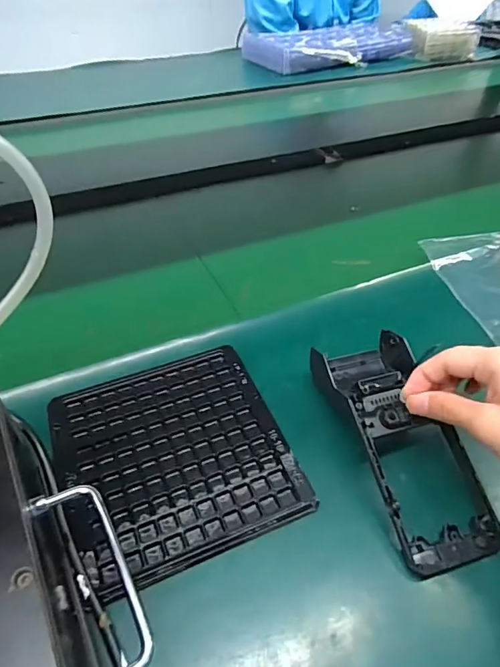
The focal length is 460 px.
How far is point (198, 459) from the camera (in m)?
0.340
